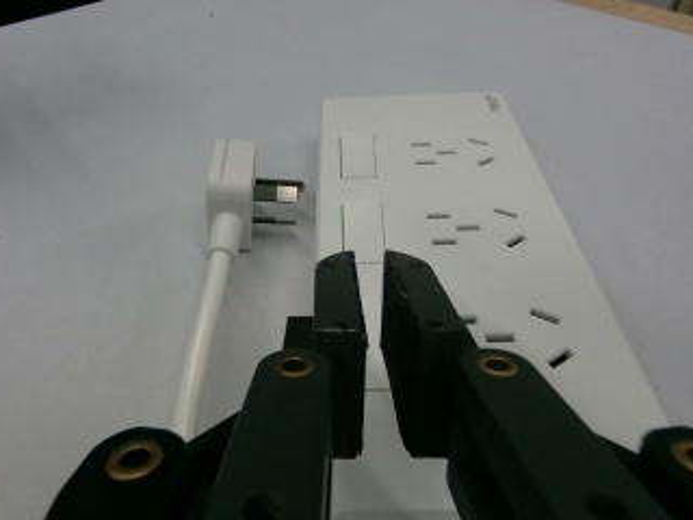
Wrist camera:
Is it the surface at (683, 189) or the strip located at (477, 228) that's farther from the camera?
The surface at (683, 189).
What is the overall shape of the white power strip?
It is a long, flat rectangle.
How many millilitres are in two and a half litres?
2,500 millilitres.
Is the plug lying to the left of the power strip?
Yes, the plug is to the left of the power strip.
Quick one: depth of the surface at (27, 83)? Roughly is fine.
294 mm.
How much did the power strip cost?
Can't tell from the photo.
